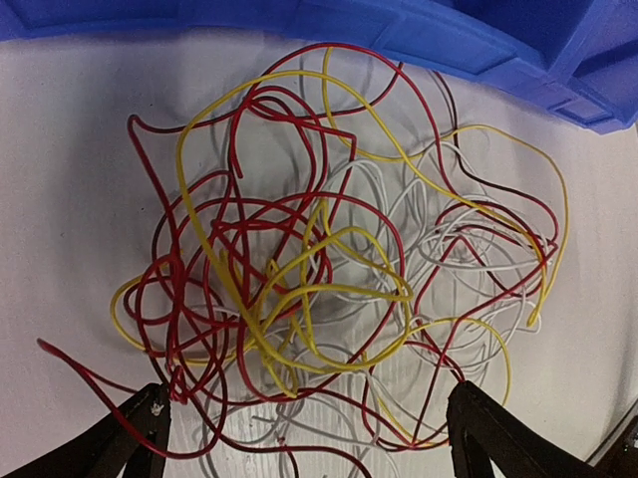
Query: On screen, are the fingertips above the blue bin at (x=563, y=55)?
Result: No.
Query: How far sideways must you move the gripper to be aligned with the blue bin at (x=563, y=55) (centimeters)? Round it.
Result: Right 14 centimeters.
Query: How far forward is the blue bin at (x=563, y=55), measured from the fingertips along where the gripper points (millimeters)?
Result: Approx. 100 millimeters.
